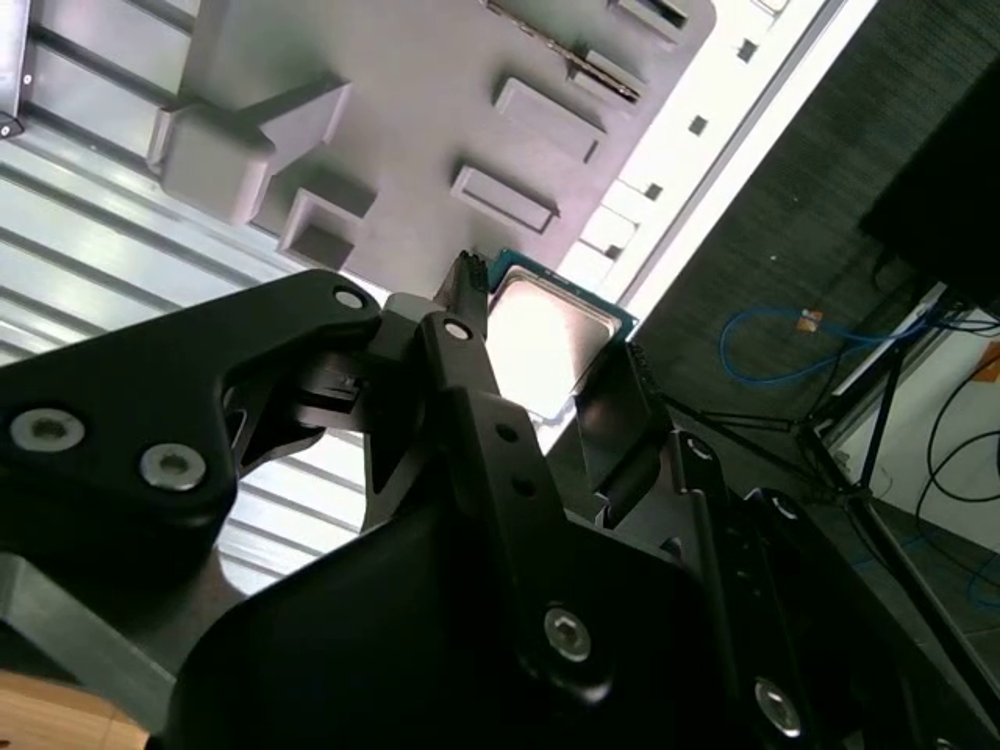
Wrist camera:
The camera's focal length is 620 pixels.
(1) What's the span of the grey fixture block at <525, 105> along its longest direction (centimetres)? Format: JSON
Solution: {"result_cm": 5.6}
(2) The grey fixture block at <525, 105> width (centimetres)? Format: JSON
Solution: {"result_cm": 1.7}
